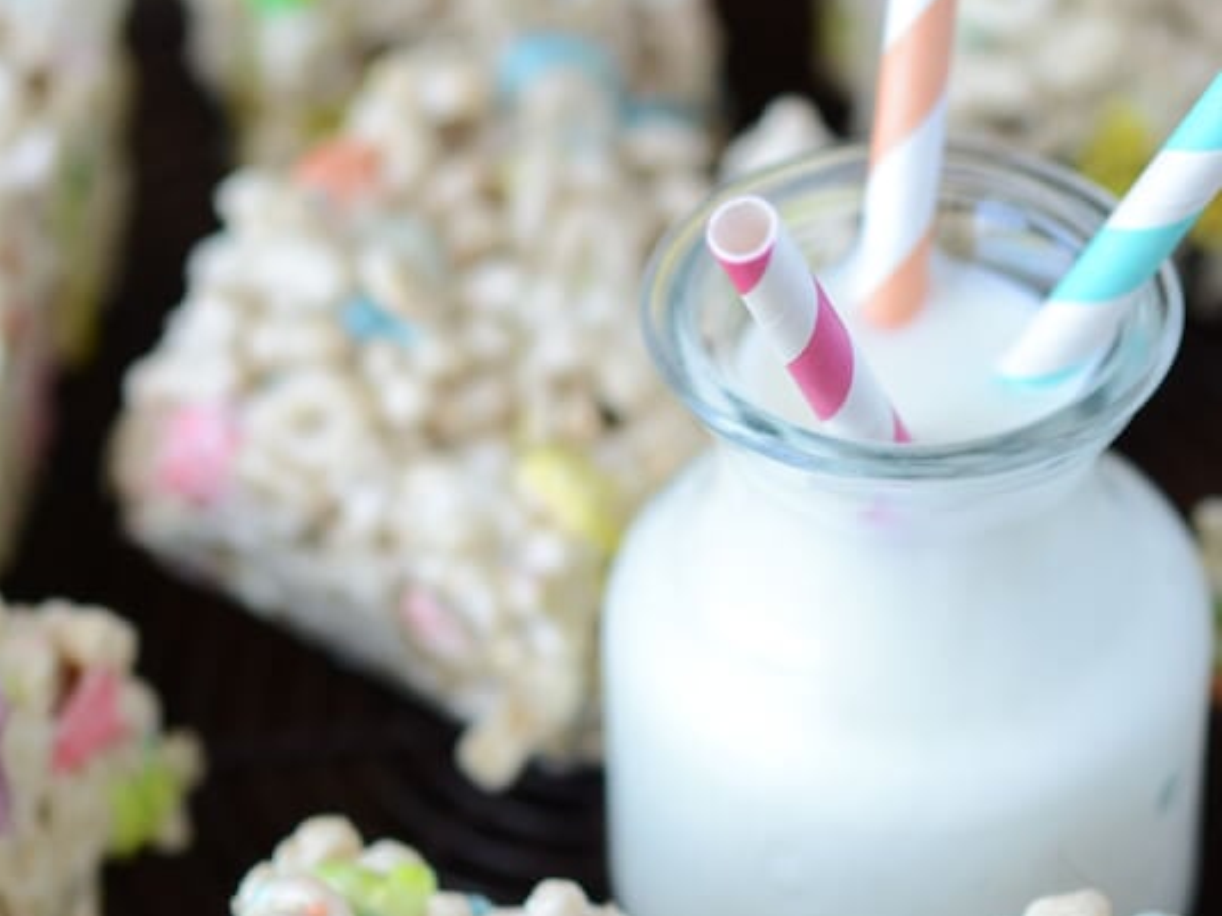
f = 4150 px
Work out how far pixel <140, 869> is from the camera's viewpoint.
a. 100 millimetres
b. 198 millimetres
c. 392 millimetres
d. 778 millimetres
c
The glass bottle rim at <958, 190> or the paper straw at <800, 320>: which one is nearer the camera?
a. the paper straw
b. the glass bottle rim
a
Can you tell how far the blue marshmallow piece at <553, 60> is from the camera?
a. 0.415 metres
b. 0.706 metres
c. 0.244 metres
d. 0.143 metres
a
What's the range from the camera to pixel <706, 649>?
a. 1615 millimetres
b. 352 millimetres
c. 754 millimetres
b
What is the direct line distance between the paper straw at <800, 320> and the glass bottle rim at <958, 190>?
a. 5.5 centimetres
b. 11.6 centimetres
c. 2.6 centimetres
a
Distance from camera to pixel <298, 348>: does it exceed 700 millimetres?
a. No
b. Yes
a
